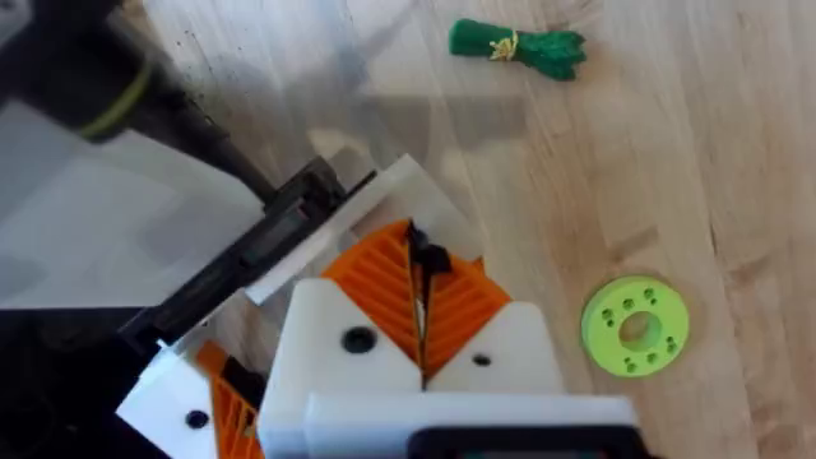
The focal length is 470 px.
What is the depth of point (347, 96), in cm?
35.4
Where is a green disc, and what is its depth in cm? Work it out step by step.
Location: (635, 298)
Edge pixels: (582, 326), (689, 326)
Span in pixels = 689 - 582 = 107 px
Physical span ≈ 9.0 cm
Distance = focal length * physical span / span in pixels = 470 * 9.0 / 107 = 39.5 cm
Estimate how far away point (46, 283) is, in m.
0.125
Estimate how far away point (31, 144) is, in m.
0.092
